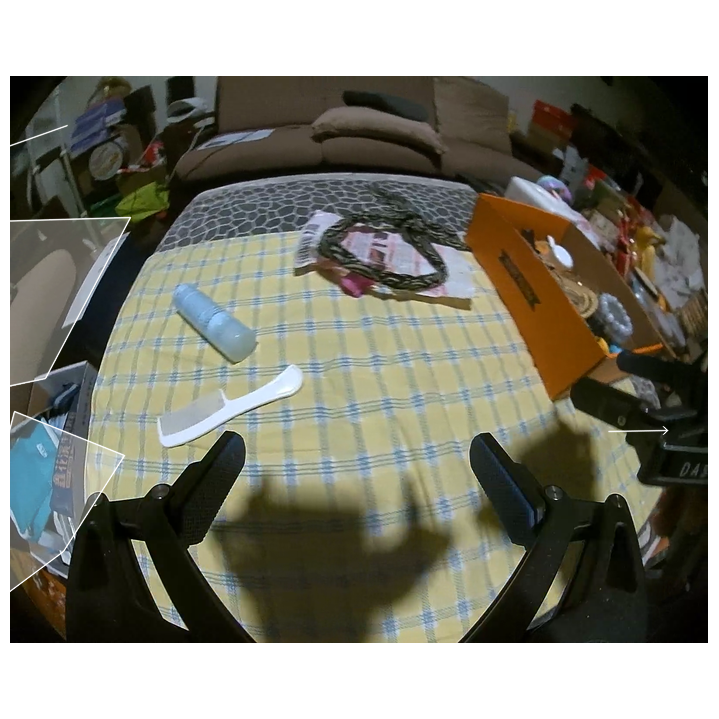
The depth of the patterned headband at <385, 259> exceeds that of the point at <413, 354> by seven centimetres.
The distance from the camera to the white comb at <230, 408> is twenty-one centimetres.
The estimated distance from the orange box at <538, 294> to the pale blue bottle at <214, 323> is thirty-four centimetres.
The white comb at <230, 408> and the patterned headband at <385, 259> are twenty-five centimetres apart.
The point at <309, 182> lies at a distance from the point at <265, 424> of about fifty-two centimetres.
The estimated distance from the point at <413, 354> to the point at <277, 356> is thirteen centimetres.
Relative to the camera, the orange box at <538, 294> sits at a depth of twenty-five centimetres.
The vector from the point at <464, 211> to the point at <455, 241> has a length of nineteen centimetres.
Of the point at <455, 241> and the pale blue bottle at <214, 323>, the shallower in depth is the pale blue bottle at <214, 323>.
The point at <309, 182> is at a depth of forty-nine centimetres.
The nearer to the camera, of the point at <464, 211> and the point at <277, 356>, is the point at <277, 356>.
